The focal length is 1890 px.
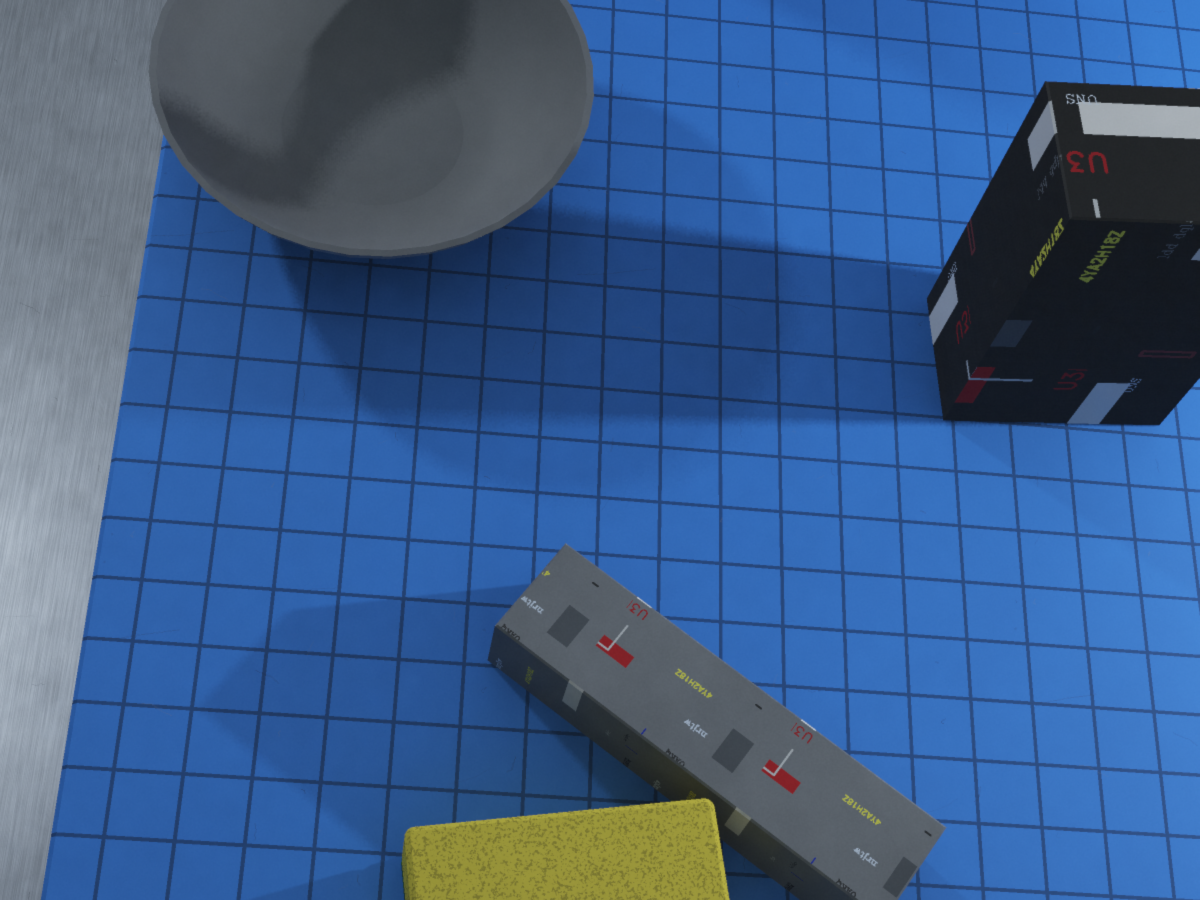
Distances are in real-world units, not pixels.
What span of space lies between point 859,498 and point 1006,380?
7.6cm

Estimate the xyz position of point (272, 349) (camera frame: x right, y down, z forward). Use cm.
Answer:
(-13.4, -4.1, 77.4)

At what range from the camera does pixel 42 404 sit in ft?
5.344

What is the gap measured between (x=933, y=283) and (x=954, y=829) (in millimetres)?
245

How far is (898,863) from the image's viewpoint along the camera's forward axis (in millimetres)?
671

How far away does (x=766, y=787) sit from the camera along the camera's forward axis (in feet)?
2.222

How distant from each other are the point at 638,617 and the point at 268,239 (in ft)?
0.776

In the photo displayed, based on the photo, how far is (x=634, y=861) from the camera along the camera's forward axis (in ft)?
2.160

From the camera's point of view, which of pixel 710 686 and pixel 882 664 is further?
pixel 882 664

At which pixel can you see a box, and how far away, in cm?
(709,737), 68.3 cm

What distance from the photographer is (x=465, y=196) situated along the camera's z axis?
810 mm

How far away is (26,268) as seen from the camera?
168.6 centimetres

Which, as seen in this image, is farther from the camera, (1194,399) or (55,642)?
(55,642)

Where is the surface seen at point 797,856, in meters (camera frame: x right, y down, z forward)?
(0.070, 0.144, 0.668)

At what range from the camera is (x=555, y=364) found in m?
0.788

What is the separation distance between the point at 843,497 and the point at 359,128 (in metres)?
0.264

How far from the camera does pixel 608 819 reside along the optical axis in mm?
664

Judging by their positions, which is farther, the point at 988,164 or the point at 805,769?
the point at 988,164
